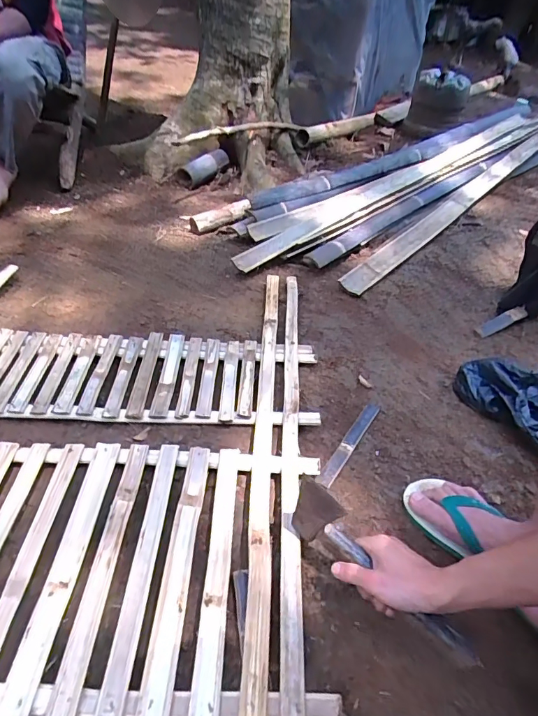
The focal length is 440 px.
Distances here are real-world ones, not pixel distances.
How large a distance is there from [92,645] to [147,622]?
6.4 centimetres

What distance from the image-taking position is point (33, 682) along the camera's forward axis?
46.2 centimetres

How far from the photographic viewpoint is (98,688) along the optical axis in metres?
0.48

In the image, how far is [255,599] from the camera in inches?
21.10

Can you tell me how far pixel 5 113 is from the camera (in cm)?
128.1

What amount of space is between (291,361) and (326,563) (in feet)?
1.24

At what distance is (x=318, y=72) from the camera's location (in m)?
2.09

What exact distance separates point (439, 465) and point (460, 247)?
765 mm

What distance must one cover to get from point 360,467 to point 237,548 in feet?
0.79

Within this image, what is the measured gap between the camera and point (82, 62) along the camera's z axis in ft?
5.42

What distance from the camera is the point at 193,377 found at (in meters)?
0.82

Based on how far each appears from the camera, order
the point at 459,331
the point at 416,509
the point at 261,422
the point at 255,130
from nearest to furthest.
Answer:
the point at 416,509 < the point at 261,422 < the point at 459,331 < the point at 255,130

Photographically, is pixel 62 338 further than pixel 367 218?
No

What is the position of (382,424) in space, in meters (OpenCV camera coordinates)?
(0.209, 0.123, 0.812)

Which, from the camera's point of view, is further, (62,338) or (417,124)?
(417,124)

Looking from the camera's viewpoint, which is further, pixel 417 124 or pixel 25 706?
pixel 417 124

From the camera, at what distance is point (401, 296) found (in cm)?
109.7

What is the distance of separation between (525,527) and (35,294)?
1061mm

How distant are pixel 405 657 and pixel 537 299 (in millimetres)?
827

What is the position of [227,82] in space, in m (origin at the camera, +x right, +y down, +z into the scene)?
(-0.164, -1.088, 1.745)

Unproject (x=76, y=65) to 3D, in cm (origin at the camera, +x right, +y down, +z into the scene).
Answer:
(-71.6, -108.8, 164.6)

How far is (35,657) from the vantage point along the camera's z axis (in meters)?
0.48

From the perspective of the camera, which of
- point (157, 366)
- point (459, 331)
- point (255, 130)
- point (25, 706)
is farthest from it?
point (255, 130)
